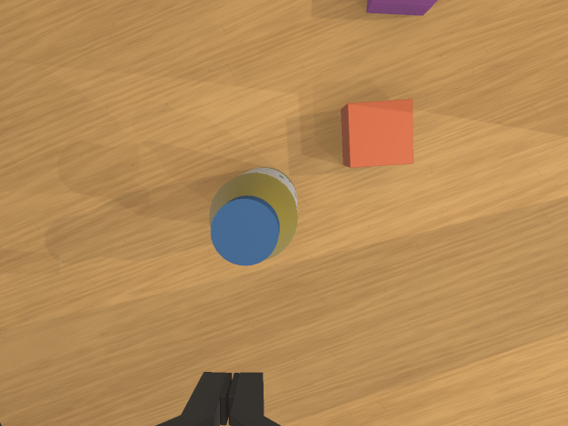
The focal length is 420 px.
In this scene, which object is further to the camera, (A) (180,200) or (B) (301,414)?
(B) (301,414)

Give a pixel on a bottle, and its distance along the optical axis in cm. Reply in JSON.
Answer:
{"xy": [253, 217], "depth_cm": 18.1}

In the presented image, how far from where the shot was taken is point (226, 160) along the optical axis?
0.303 meters

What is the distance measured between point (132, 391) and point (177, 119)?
0.218 metres

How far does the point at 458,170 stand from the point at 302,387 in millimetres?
204

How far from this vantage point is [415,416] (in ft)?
1.081

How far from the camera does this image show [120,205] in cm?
31.0

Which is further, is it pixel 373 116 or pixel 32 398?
pixel 32 398

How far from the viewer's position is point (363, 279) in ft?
1.029

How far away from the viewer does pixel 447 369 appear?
0.323m

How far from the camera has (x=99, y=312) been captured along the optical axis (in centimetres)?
32.3

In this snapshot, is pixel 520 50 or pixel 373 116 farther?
pixel 520 50

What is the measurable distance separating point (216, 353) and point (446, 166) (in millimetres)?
225

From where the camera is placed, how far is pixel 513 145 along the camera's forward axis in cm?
29.6

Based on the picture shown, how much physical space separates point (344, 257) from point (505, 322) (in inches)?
5.22

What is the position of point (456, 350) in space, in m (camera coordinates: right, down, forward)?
(0.133, 0.106, 0.320)

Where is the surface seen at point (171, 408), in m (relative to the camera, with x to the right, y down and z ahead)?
(-0.090, 0.157, 0.334)

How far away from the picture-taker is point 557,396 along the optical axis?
0.324 metres

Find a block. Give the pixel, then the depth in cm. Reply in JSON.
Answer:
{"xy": [377, 133], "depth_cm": 25.8}
